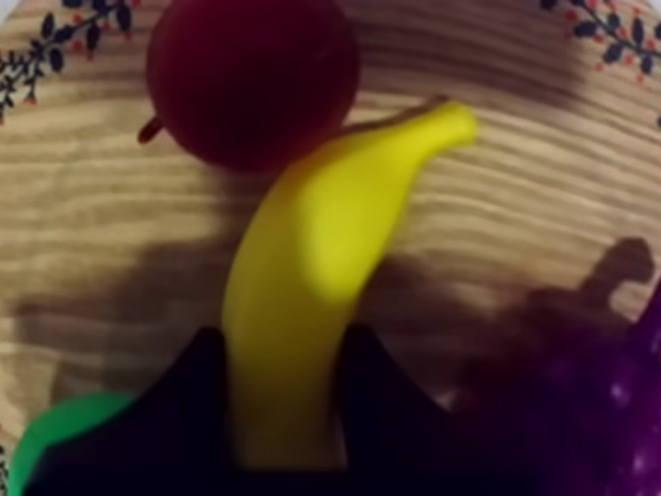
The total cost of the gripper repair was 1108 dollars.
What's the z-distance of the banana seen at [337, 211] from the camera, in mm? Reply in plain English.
Close to 118 millimetres.
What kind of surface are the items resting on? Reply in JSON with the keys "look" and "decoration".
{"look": "wood grain", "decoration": "dark leafy sprigs with small red dots near the edge"}
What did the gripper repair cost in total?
The gripper repair cost 1108 dollars.
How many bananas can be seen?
Just one
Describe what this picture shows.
A yellow banana lies between the dark gripper fingers on a wood-grain surface, with a round dark red fruit above it, a green object at the lower left and something shiny and purple at the lower right.
